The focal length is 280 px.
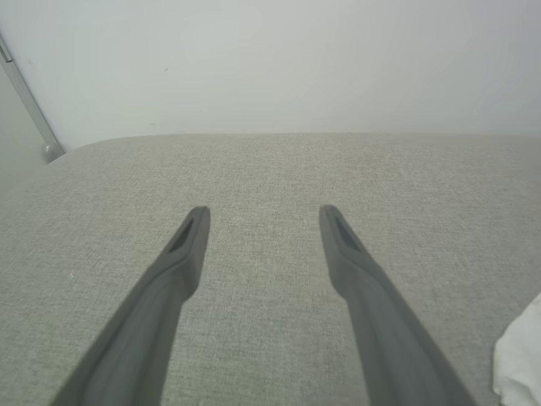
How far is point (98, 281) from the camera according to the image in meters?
0.19

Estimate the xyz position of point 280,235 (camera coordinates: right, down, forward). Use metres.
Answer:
(0.008, 0.024, 0.211)

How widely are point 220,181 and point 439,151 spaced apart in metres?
0.24

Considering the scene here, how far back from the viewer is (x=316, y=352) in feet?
0.48

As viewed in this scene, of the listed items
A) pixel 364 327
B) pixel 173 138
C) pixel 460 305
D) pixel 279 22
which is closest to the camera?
pixel 364 327

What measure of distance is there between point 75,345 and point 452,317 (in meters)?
0.22

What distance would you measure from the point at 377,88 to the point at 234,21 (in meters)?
0.28

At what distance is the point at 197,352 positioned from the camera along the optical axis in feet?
0.50

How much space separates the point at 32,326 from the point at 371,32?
0.56 meters

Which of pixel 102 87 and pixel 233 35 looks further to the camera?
pixel 102 87

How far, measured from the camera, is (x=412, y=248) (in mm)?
191

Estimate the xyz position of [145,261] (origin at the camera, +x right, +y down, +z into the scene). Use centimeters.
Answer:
(-9.0, 4.2, 20.2)

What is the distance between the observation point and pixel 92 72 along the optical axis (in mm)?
560

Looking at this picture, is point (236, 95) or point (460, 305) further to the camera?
point (236, 95)

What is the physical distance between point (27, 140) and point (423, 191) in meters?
0.79

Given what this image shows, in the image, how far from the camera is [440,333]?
147 mm

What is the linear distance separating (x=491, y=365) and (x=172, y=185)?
10.79 inches

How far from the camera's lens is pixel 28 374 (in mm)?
149

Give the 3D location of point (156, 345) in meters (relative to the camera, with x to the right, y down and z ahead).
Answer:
(-0.026, 0.033, 0.064)

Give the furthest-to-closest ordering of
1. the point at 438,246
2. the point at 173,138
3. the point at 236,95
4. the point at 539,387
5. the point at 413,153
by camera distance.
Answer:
the point at 236,95 > the point at 173,138 > the point at 413,153 > the point at 438,246 > the point at 539,387

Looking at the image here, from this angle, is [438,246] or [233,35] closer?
[438,246]

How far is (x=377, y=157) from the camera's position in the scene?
0.986ft

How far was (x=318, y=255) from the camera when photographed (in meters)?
0.19
